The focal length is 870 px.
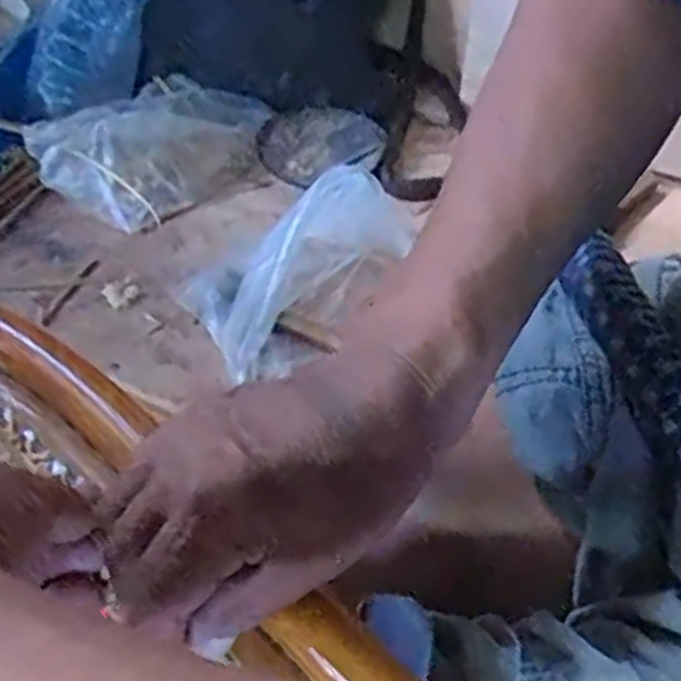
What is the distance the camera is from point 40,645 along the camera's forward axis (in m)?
0.168

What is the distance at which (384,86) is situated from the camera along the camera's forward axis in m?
0.789

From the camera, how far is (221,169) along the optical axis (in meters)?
0.720

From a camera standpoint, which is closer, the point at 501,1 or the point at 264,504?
the point at 264,504

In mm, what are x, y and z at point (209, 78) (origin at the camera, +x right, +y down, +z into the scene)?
(-105, -211, 752)

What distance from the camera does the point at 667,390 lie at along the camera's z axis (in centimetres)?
32.9

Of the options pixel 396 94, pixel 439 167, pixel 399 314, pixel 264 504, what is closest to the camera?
pixel 264 504

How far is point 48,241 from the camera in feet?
2.280

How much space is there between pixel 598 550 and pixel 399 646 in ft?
0.321

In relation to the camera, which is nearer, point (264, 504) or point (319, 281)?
point (264, 504)

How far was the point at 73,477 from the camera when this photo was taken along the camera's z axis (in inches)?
13.79

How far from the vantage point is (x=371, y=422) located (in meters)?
0.263

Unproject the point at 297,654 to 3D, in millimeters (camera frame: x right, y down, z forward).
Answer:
(-14, 105, 282)

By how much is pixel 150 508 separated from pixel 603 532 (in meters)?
0.184

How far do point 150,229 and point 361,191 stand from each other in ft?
0.578

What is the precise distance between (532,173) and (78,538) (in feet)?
0.684

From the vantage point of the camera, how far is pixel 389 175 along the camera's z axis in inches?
27.64

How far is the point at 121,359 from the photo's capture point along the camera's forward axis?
0.593 meters

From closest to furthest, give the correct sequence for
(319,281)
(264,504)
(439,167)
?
(264,504)
(319,281)
(439,167)

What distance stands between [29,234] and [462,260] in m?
0.497

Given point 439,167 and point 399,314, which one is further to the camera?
point 439,167

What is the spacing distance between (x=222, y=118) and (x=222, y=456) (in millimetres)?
536

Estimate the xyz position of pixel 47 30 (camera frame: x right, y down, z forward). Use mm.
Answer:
(-222, -234, 716)
